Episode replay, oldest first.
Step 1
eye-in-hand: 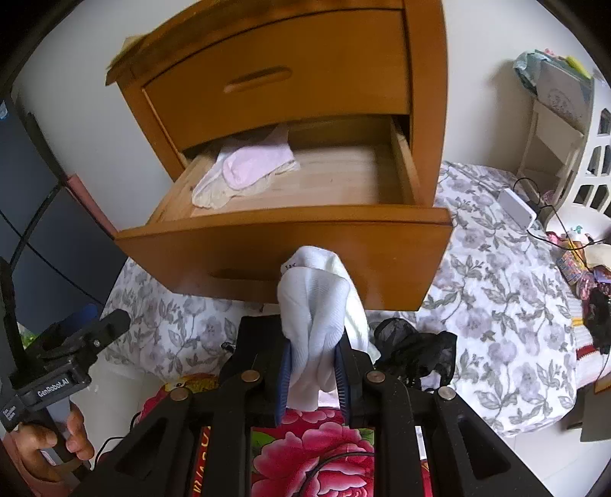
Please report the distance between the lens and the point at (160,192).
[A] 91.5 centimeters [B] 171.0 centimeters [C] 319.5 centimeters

A

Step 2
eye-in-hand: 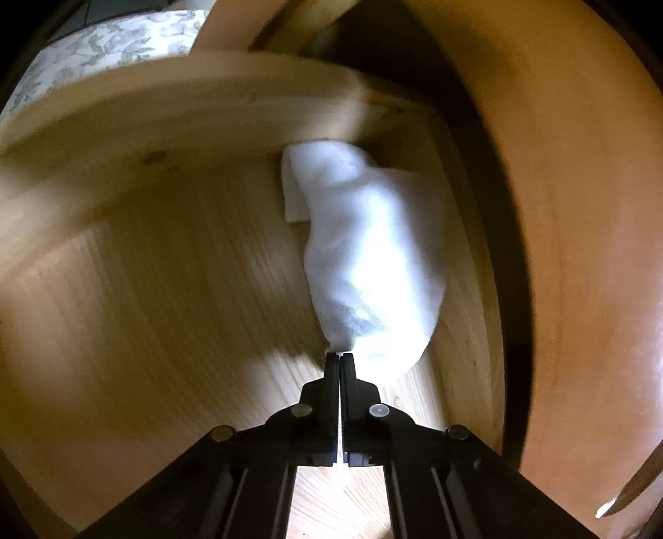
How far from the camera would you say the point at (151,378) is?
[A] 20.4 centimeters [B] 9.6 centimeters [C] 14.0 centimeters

B

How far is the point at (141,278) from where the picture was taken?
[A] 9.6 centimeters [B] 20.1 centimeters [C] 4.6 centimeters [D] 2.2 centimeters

A

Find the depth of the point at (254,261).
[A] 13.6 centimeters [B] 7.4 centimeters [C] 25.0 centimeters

A

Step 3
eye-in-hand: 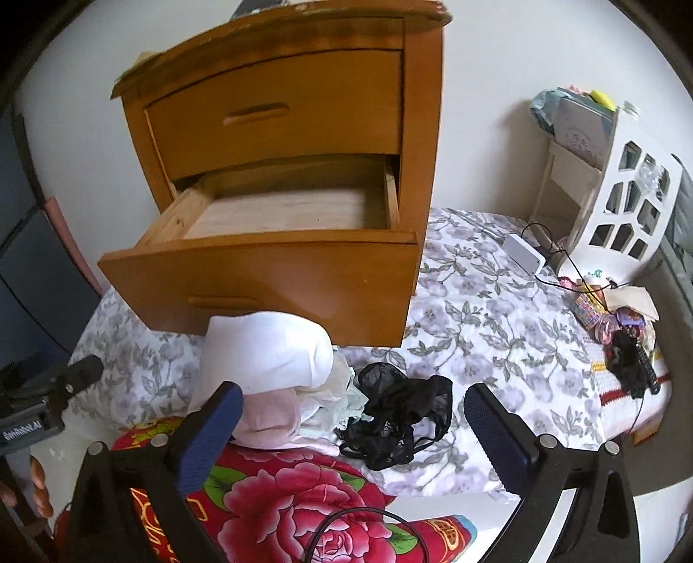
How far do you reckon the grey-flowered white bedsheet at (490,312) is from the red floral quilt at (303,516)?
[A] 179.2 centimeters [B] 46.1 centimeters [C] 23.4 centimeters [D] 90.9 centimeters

B

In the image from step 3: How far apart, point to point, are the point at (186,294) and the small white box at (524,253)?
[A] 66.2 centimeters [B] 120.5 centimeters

A

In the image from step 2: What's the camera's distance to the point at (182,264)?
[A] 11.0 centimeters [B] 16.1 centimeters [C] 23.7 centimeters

A

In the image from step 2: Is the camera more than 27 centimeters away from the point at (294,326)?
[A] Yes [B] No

B

